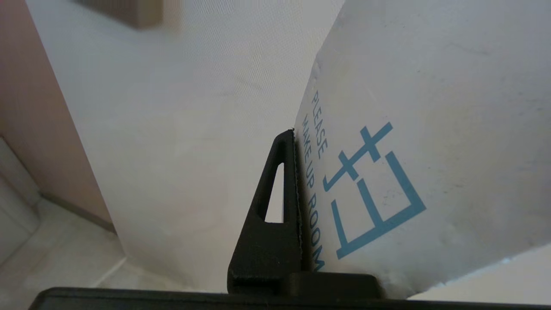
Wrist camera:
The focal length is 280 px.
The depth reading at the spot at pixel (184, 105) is 250 mm.
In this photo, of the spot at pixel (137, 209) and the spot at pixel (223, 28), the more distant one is the spot at pixel (137, 209).
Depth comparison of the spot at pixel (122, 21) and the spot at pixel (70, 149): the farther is the spot at pixel (70, 149).
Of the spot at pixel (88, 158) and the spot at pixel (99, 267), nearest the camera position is the spot at pixel (88, 158).
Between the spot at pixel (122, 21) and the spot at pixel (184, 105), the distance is 77 mm.
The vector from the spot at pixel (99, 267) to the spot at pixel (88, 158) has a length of 615 mm.
